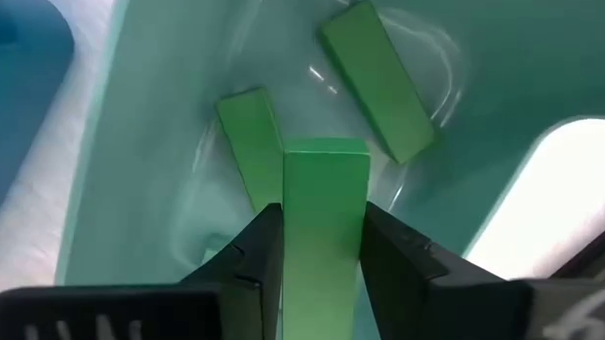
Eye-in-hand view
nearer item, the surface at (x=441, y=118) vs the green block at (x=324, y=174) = green block at (x=324, y=174)
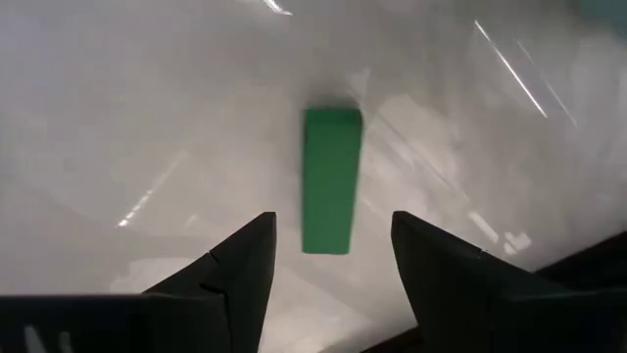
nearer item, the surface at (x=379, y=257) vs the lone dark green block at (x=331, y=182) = lone dark green block at (x=331, y=182)
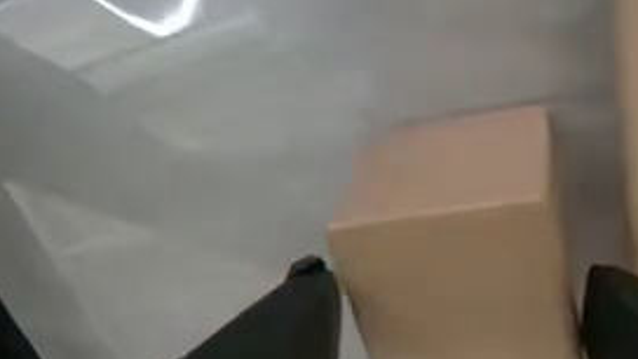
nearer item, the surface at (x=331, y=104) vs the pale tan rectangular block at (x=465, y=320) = pale tan rectangular block at (x=465, y=320)
